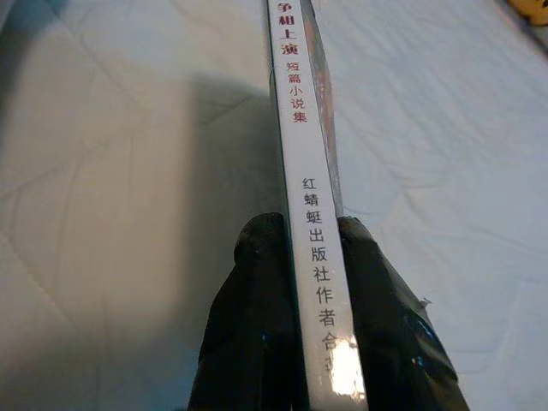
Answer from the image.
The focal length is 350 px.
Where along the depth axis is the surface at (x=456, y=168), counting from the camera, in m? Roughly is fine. 0.31m.
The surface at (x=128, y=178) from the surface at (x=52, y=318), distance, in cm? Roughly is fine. 7cm.
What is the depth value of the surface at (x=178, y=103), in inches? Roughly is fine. 8in.
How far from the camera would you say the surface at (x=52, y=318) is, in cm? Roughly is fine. 14cm.
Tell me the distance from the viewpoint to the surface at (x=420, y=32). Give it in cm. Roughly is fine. 40cm.
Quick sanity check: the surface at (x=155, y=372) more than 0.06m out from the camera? Yes.
